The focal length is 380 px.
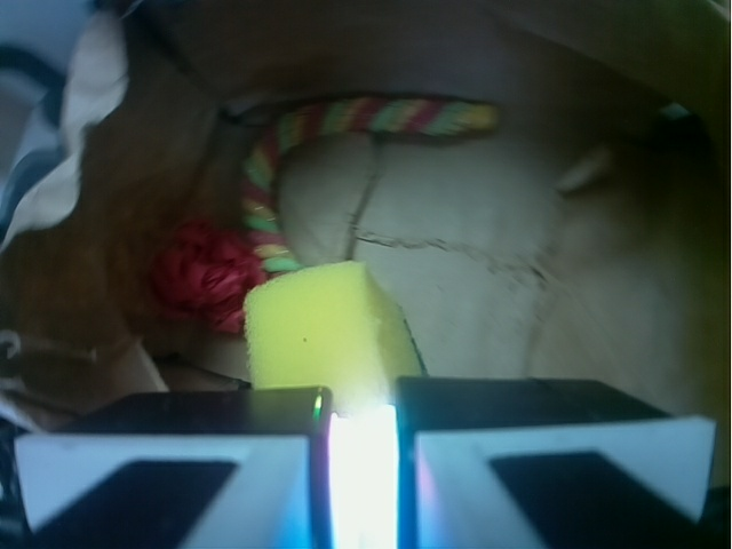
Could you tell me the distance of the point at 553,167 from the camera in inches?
8.20

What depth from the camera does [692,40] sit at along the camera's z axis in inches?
4.16

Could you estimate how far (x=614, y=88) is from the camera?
177 mm

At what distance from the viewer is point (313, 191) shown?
0.770 feet

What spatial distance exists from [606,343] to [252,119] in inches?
9.47

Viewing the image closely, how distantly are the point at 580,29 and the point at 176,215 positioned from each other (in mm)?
225

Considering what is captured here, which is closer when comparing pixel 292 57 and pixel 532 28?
pixel 532 28

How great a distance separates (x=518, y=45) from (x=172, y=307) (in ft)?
0.722

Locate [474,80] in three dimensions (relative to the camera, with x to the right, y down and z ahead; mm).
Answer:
(68, -107, 198)

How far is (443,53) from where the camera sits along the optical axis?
189 mm

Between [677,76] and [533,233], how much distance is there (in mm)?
97

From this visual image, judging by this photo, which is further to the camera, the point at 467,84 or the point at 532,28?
the point at 467,84

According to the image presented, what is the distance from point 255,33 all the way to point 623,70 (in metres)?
0.165

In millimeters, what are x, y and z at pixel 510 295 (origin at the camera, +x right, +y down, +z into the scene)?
(86, 8, 198)

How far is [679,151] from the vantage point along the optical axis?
183mm

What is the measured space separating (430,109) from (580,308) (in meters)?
0.133

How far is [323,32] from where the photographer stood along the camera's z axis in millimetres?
183

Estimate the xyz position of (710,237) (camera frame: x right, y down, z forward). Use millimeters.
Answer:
(184, -22, 173)

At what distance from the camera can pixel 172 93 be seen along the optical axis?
191 mm

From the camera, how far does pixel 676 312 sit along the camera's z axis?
176 mm
